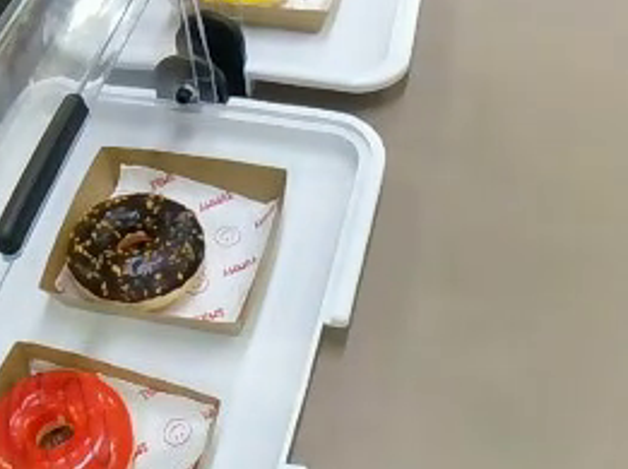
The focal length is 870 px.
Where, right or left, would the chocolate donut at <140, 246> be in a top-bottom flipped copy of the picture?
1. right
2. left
2
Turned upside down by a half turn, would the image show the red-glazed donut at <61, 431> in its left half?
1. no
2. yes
1
